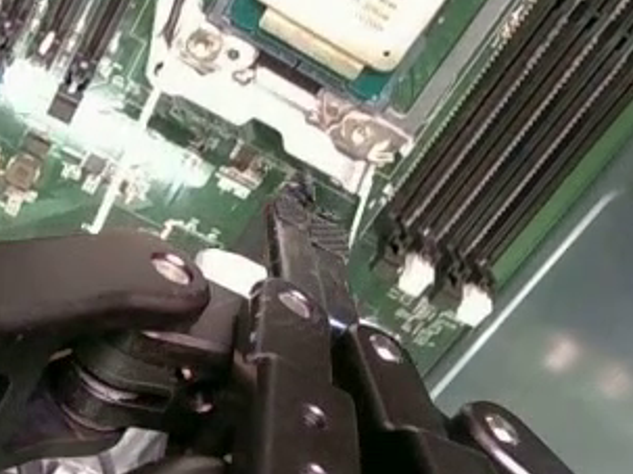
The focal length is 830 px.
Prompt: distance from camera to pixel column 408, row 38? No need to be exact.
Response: Approximately 209 mm

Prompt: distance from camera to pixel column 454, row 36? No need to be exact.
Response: Approximately 218 mm

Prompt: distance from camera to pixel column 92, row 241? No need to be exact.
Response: Approximately 108 mm

